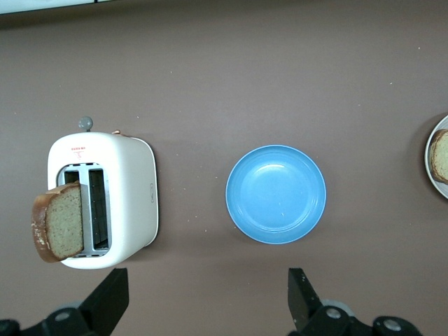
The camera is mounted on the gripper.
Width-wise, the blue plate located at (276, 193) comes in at 0.200 metres.
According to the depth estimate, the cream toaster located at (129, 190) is 0.449 metres from the camera.
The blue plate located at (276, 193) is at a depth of 0.555 metres.
